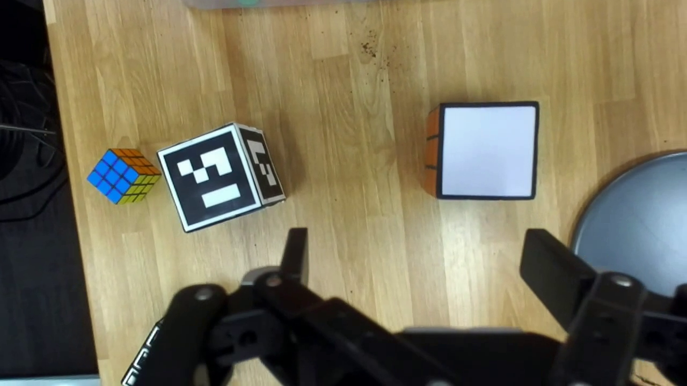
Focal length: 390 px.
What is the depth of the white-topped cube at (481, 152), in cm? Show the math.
Real span ≈ 5.4 cm
Edges: (481, 102), (481, 199)
Apparent span = 199 − 102 = 97 px
Distance = focal length × real span / apparent span = 390 × 5.4 / 97 = 21.7 cm
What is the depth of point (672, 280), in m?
0.265
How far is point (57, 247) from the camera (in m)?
1.124
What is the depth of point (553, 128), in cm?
27.3
